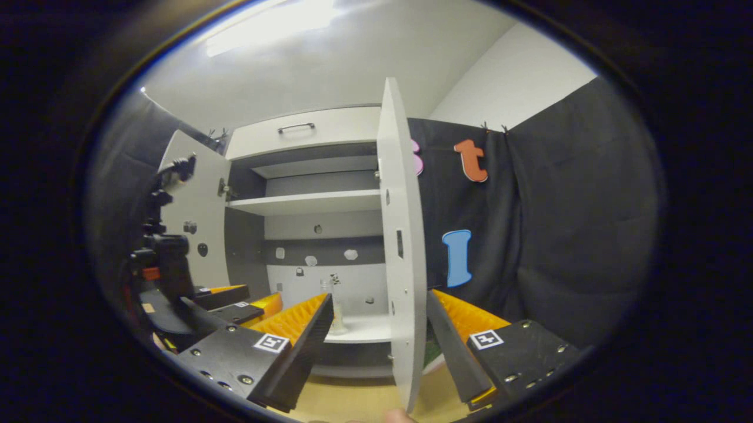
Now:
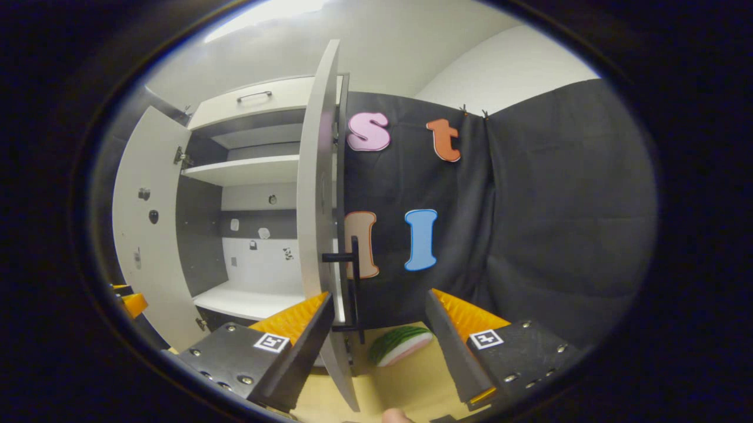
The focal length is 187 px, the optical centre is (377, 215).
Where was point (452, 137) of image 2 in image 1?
[478, 157]
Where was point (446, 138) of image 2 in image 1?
[473, 159]
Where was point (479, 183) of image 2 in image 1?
[506, 200]
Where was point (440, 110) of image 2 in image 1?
[464, 130]
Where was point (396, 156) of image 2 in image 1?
[430, 181]
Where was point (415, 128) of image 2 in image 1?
[444, 151]
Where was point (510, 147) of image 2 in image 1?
[531, 162]
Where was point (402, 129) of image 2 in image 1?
[433, 154]
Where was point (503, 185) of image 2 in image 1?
[528, 200]
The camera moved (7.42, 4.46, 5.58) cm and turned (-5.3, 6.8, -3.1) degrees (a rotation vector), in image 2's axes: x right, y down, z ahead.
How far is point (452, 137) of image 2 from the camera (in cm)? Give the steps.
In image 1: (478, 157)
Lens distortion: too large to triangulate
Depth by eye ≈ 80.7 cm
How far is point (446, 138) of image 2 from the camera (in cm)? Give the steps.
In image 1: (473, 159)
Lens distortion: too large to triangulate
Depth by eye ≈ 79.5 cm
